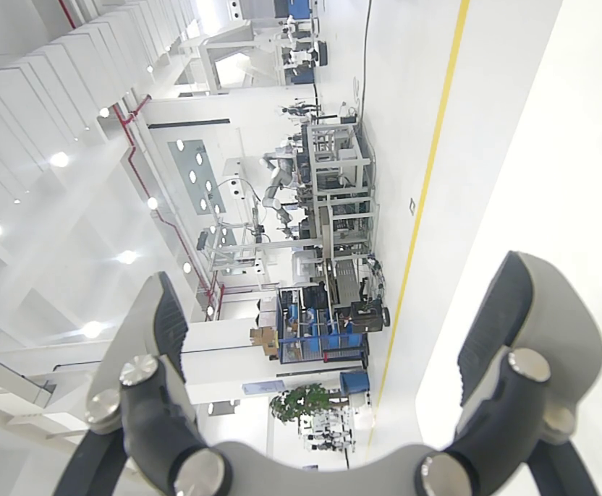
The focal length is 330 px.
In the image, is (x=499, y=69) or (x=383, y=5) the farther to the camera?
(x=383, y=5)

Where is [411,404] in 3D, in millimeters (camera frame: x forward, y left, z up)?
(3338, -1195, -1684)

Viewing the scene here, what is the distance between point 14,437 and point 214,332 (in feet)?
10.690

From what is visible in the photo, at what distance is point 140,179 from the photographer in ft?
26.106

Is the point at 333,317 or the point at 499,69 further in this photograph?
the point at 333,317

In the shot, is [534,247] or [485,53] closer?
[534,247]

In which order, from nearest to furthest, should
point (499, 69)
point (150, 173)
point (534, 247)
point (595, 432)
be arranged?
1. point (595, 432)
2. point (534, 247)
3. point (499, 69)
4. point (150, 173)

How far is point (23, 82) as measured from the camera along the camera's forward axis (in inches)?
196.90

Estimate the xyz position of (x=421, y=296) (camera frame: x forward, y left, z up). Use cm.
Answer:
(271.5, -105.5, -42.2)

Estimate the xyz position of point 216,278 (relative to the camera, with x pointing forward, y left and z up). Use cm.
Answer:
(938.5, 233.8, -89.2)

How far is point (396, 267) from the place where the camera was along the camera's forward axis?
3427mm

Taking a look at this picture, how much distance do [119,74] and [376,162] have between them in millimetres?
5864

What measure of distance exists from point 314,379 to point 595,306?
6.720 meters

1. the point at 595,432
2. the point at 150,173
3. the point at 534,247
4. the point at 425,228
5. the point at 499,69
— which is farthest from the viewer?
the point at 150,173

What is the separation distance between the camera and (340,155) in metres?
4.241

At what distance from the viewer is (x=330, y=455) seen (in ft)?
25.436

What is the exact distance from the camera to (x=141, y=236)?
7918mm

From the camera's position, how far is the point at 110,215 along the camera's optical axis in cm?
718.7

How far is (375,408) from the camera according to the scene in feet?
18.460

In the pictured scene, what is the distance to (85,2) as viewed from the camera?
266.17 inches

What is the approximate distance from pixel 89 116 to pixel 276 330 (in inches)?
201.57

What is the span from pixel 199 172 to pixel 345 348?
19.944 feet

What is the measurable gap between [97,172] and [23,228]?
1.544 meters
